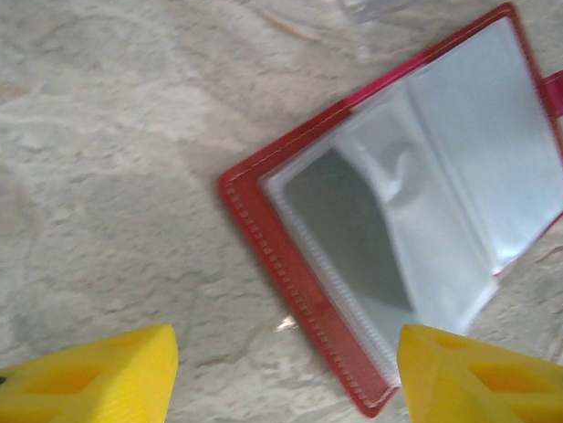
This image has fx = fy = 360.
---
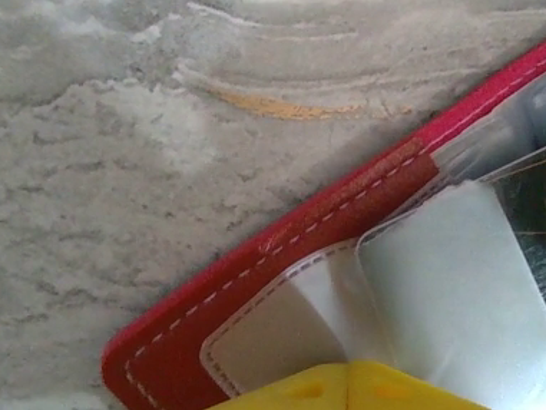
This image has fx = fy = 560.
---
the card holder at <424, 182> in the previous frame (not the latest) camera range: 0.144 metres
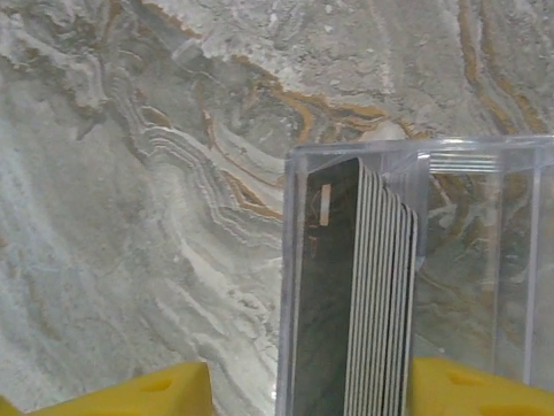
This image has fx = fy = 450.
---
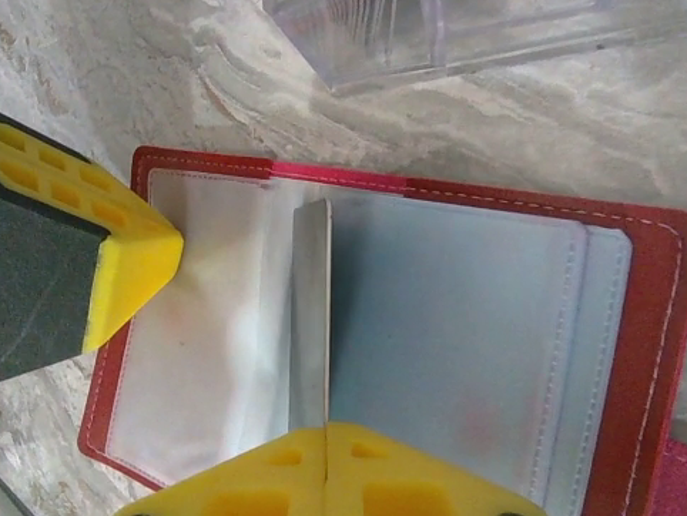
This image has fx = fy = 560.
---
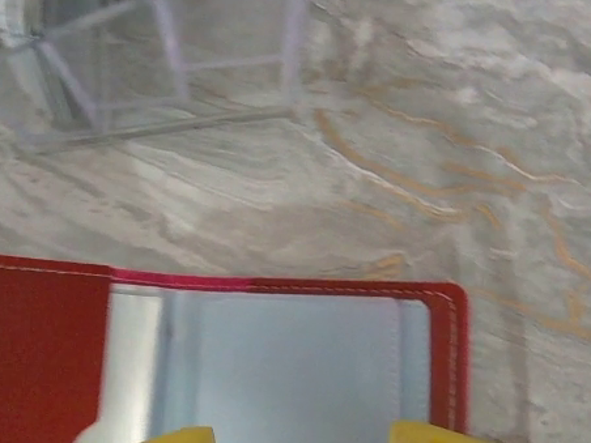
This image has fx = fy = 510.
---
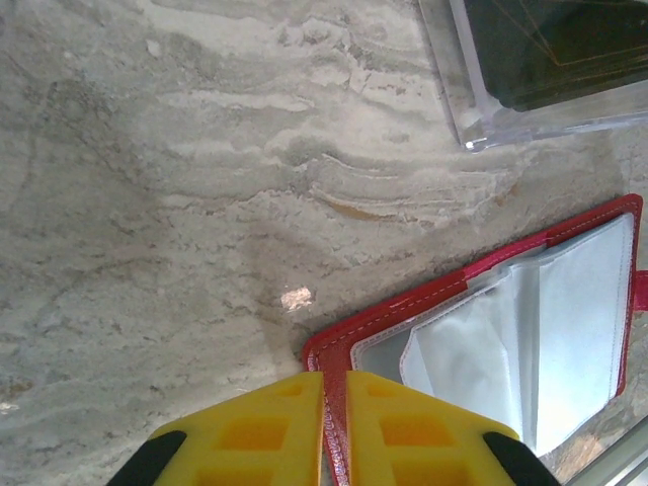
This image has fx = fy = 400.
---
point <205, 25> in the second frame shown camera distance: 0.077 metres
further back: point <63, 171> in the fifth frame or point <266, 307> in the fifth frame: Point <63, 171> in the fifth frame
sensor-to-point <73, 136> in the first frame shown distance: 0.102 metres
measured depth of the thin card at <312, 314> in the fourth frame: 0.118 metres
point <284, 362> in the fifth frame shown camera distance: 0.138 metres
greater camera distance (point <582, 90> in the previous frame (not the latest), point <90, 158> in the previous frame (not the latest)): Point <90, 158> in the previous frame (not the latest)
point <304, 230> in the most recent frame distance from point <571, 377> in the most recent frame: 0.141 metres
